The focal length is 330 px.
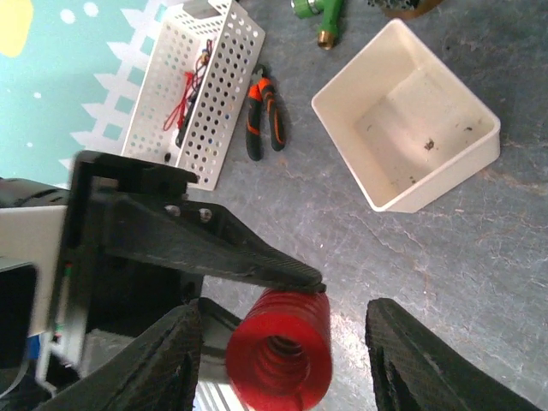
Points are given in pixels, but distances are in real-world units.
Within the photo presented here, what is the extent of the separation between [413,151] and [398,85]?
79 mm

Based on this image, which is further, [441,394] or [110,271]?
[110,271]

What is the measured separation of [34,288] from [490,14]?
40.6 centimetres

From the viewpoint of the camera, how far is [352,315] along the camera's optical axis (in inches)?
13.73

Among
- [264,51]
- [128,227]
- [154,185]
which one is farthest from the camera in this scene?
[264,51]

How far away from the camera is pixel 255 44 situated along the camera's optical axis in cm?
51.5

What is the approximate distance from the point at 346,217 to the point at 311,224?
0.05 meters

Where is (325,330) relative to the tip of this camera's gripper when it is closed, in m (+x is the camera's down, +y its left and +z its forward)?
(0.005, -0.015, 0.003)

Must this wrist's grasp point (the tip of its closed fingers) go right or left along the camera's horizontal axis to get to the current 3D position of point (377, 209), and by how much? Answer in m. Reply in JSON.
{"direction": "right", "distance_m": 0.086}

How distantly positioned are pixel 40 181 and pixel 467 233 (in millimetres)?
714

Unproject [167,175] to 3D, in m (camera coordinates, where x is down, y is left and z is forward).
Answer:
(-0.015, 0.054, 0.172)

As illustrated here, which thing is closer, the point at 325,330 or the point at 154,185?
the point at 325,330

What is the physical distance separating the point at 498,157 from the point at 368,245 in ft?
0.47

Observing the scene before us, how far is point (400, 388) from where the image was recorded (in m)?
0.07

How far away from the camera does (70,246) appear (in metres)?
0.14

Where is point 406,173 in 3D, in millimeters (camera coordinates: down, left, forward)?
(-31, -137, 337)

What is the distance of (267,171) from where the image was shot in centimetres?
47.0

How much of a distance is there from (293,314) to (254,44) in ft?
1.66

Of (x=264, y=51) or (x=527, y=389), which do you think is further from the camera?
(x=264, y=51)

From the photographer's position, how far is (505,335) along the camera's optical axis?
0.856 ft

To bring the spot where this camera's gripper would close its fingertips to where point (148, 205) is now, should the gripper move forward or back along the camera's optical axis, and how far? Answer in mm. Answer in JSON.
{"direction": "forward", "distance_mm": 35}

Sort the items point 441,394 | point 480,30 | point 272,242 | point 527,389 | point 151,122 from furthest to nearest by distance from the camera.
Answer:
point 151,122 → point 272,242 → point 480,30 → point 527,389 → point 441,394

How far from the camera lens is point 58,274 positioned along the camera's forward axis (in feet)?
0.45

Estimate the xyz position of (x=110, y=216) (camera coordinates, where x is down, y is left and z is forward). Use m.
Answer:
(0.005, 0.063, 0.130)

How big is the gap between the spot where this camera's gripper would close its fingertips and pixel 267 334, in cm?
0.5

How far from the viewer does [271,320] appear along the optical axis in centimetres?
9.5

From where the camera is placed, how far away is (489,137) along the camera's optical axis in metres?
0.23
